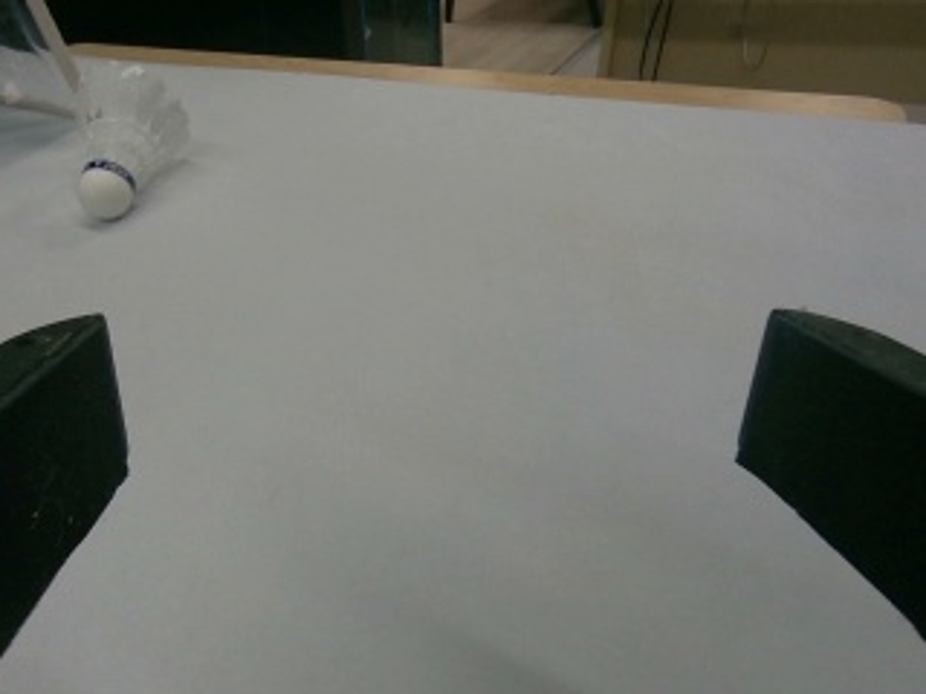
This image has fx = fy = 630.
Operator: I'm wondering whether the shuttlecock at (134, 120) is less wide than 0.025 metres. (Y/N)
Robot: N
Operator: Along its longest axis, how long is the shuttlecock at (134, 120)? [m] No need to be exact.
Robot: 0.07 metres
